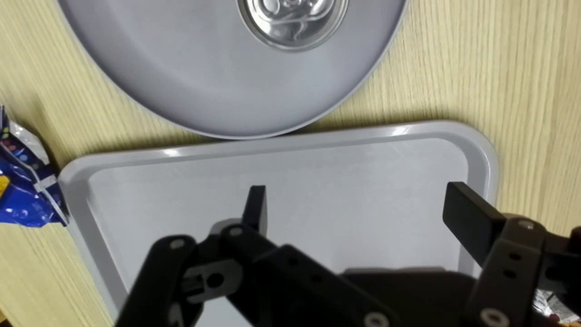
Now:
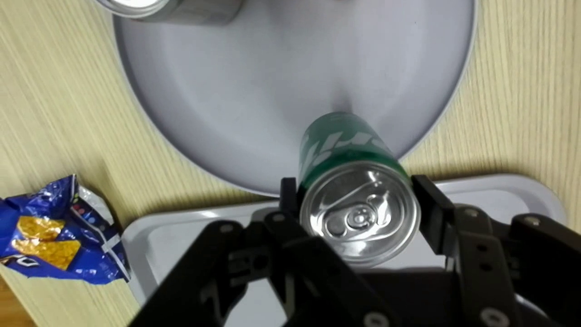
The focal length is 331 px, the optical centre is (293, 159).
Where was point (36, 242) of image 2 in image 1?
out of view
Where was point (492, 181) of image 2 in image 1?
[432, 126]
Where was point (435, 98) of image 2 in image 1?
[379, 37]
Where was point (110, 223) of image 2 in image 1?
[45, 163]
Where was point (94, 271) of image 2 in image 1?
[26, 212]
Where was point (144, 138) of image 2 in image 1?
[80, 72]
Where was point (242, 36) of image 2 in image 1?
out of view
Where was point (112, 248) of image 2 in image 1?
[47, 188]
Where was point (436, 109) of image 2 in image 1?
[379, 49]
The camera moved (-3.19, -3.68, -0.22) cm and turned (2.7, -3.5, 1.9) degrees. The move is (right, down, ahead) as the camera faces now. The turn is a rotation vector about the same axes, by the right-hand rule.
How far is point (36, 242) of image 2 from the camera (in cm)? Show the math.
In image 1: out of view, so can't triangulate
Estimated depth ≈ 28.2 cm
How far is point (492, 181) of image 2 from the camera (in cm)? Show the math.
In image 1: (432, 126)
Lens distortion: small
Without the rotation = (432, 126) rotated by (-2.7, 3.5, -1.9) degrees = (455, 136)
Disparity in y = 136 - 181 = -45 px
Pixels from centre = 136 - 159 = -23 px
Depth = (focal length · move down - pixels from centre · move ahead) / disparity = (331 · (-3.68) - (-23) · (-0.22)) / (-45) = (-1218.08 - 5.06) / (-45) = -1223.14 / (-45) = 27.2 cm
